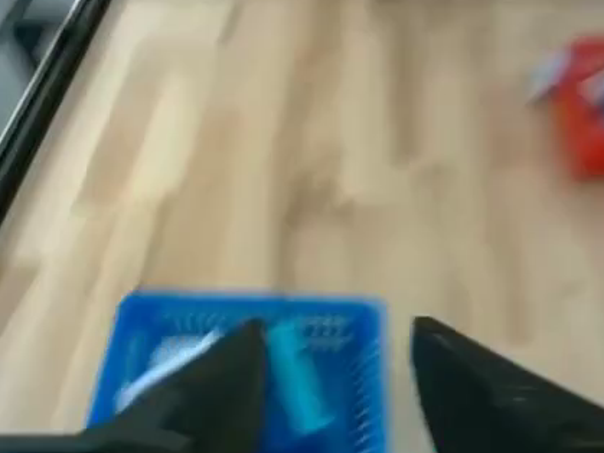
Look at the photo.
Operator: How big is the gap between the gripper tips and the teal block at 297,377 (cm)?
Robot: Roughly 15.2 centimeters
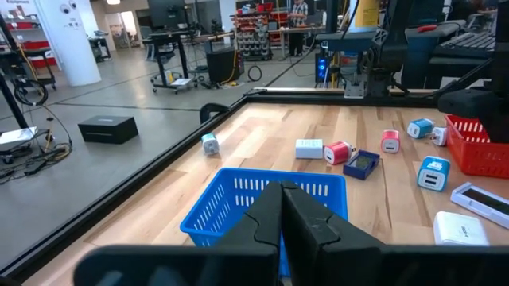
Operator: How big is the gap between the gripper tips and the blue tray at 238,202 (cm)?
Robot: Roughly 23.8 centimeters
